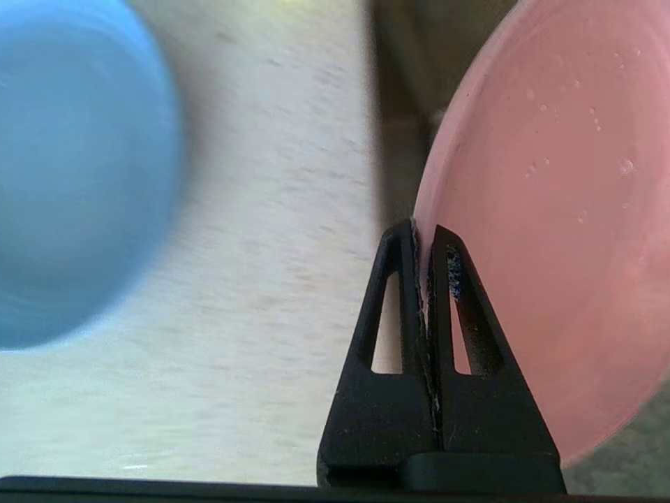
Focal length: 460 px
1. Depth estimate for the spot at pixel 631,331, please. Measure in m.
0.201 m
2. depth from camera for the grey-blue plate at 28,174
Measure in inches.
10.9 in
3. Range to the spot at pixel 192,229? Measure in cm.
25.0 cm
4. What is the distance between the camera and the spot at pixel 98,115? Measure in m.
0.267 m
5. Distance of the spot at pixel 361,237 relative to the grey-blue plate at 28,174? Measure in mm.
201 mm
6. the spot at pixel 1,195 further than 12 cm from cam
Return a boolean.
true
